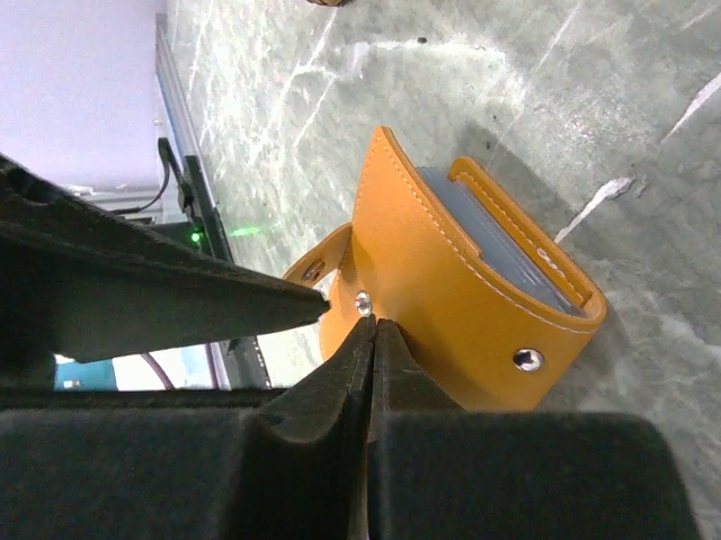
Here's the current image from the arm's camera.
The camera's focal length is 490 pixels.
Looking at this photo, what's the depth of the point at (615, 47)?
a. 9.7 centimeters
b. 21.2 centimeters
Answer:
a
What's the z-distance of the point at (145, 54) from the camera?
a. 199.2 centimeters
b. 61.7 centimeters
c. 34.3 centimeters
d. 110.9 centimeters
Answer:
b
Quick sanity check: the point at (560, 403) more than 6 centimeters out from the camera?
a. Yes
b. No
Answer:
a
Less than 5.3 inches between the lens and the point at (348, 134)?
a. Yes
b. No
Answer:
b
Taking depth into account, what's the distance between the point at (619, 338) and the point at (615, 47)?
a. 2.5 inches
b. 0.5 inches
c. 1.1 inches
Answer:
a
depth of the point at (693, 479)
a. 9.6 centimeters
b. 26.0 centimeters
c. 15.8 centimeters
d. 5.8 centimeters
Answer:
a
